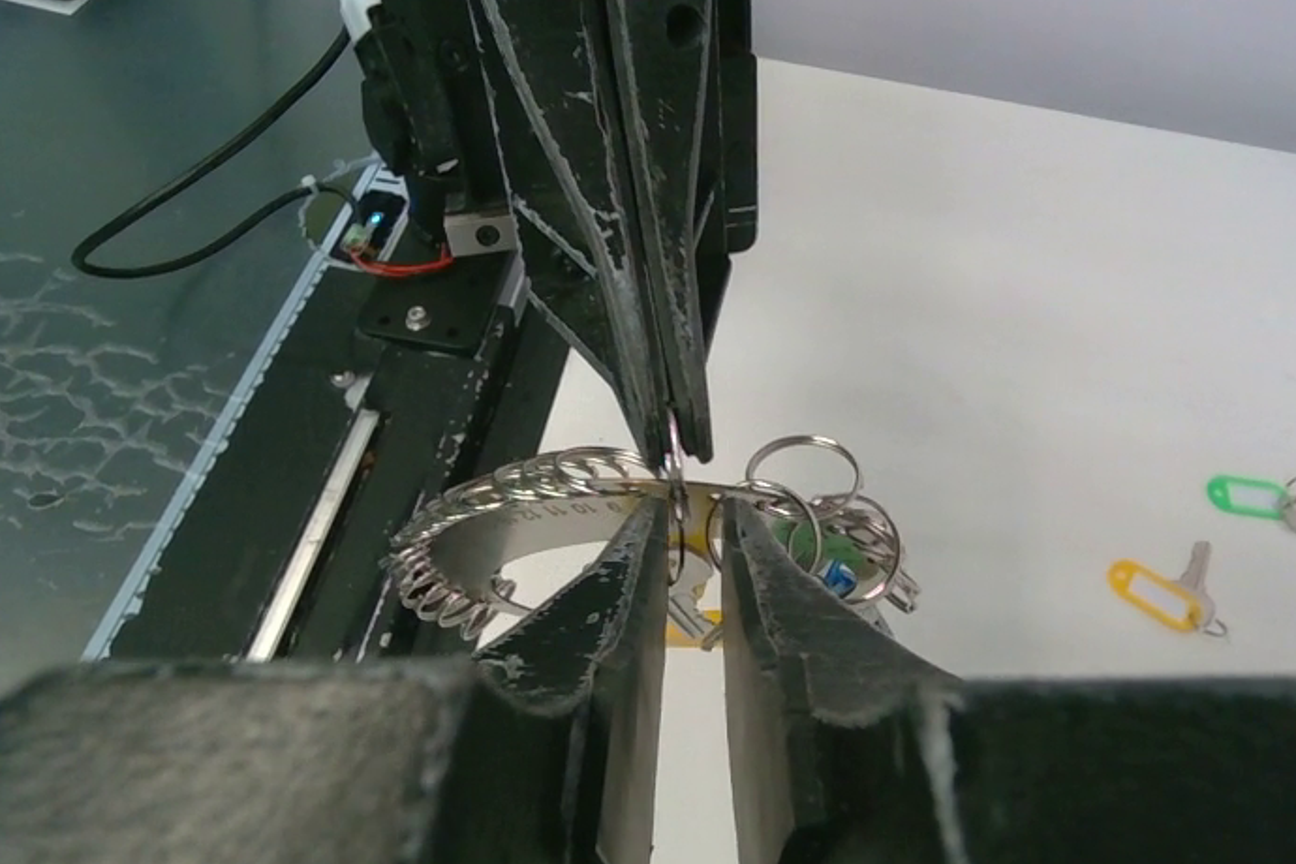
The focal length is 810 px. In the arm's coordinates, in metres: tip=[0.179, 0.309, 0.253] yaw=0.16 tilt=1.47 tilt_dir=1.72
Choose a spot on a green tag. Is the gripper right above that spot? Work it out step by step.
Green tag: pixel (1242, 496)
Going straight down, the gripper lands at: (665, 766)
Gap right in the picture ≈ 0.328 m
Gap up in the picture ≈ 0.146 m
Picture right, in the arm's axes = (cos(yaw), sin(yaw)) = (cos(0.16), sin(0.16)) = (0.987, 0.159)
Picture up, in the arm's axes = (-sin(yaw), cos(yaw)) = (-0.159, 0.987)
Move = gap right × picture right + gap up × picture up = 0.328 × (0.987, 0.159) + 0.146 × (-0.159, 0.987) = (0.301, 0.196) m
Target = tip + move = (0.179, 0.309) + (0.301, 0.196) = (0.480, 0.505) m
Distance to move = √(0.301² + 0.196²) = 0.359 m
Lined up (within 0.02 m)? 0.359 ≥ 0.02, so no
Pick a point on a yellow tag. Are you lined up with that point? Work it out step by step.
Yellow tag: pixel (1142, 586)
Going straight down, the gripper lands at: (665, 766)
Gap right in the picture ≈ 0.250 m
Gap up in the picture ≈ 0.089 m
Picture right, in the arm's axes = (cos(yaw), sin(yaw)) = (cos(0.16), sin(0.16)) = (0.987, 0.159)
Picture up, in the arm's axes = (-sin(yaw), cos(yaw)) = (-0.159, 0.987)
Move = gap right × picture right + gap up × picture up = 0.250 × (0.987, 0.159) + 0.089 × (-0.159, 0.987) = (0.233, 0.128) m
Target = tip + move = (0.179, 0.309) + (0.233, 0.128) = (0.412, 0.437) m
Distance to move = √(0.233² + 0.128²) = 0.266 m
Lined up (within 0.02 m)? 0.266 ≥ 0.02, so no
